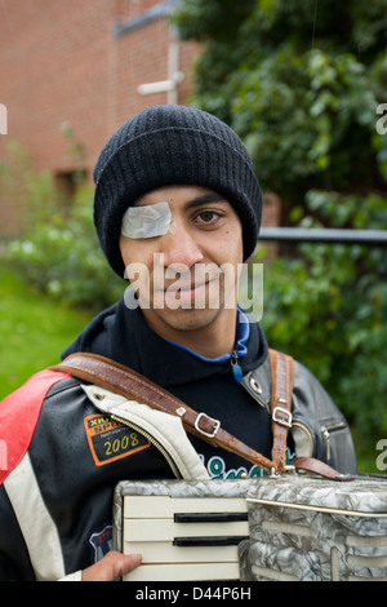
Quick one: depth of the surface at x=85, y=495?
Looks like 1.031 meters.

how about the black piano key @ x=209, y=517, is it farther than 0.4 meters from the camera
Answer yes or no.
Yes

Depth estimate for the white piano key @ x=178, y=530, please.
Close to 0.995 meters.

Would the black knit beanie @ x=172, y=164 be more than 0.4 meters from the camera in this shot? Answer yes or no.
Yes

